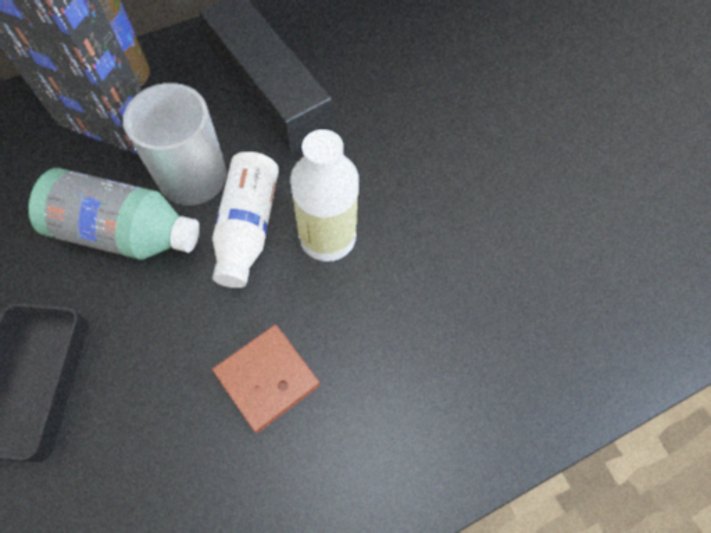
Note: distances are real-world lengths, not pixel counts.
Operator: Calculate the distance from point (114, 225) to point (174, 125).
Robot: 12.7 centimetres
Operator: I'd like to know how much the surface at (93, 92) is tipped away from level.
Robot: 90 degrees
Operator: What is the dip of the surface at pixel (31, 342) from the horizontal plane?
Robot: 0 degrees
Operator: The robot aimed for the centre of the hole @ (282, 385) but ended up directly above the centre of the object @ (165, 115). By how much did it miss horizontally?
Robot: 24.7 centimetres
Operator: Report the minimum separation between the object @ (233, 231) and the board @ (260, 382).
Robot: 4.7 centimetres
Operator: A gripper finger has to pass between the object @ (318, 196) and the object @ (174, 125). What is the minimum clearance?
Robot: 9.4 centimetres
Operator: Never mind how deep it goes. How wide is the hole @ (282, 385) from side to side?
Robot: 0.9 centimetres
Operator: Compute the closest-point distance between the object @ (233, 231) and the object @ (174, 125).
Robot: 1.0 centimetres
